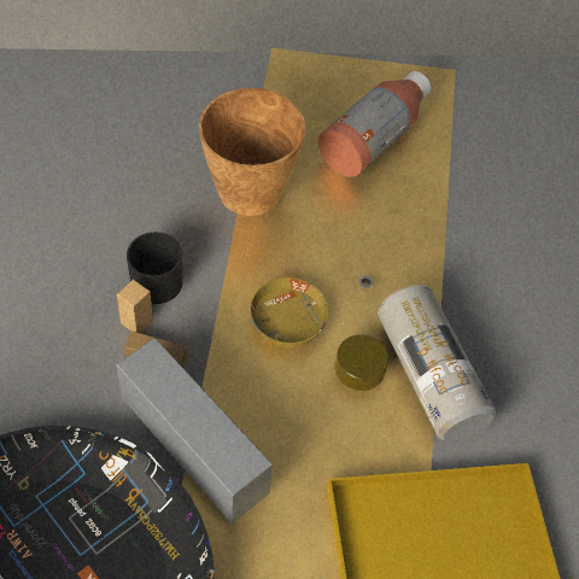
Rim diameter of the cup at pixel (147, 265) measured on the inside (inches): 1.9
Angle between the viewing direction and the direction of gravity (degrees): 34
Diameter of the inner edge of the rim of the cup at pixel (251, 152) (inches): 3.7
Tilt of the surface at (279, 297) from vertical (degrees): 89
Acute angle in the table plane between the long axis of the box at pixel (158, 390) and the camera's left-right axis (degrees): 48
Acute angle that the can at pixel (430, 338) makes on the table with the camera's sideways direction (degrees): 69
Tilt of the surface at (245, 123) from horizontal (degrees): 79
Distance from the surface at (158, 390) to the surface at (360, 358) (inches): 7.3
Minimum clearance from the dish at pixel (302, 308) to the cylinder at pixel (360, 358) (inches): 0.9
